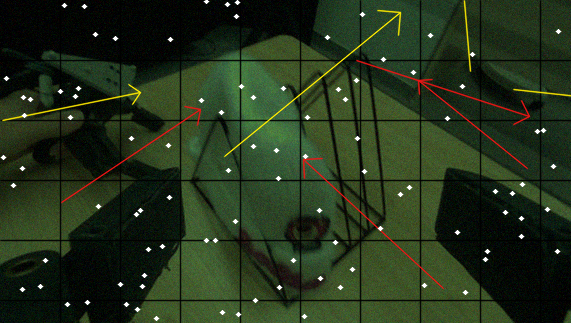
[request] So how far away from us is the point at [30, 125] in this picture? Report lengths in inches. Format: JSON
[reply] {"answer_in": 11.3}
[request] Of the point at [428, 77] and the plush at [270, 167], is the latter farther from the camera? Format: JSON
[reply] {"answer": false}
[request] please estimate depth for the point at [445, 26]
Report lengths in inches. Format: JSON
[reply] {"answer_in": 48.6}
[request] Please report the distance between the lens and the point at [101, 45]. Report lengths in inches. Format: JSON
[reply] {"answer_in": 51.4}
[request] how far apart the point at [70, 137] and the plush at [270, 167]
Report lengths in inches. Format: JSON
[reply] {"answer_in": 10.2}
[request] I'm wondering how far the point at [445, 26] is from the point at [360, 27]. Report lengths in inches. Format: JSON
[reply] {"answer_in": 17.0}
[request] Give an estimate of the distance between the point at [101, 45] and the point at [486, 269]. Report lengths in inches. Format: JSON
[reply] {"answer_in": 63.3}
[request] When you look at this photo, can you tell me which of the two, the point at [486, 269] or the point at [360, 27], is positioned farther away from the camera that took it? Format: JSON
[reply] {"answer": "point at [360, 27]"}
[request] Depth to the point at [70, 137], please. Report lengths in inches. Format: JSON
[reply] {"answer_in": 12.3}
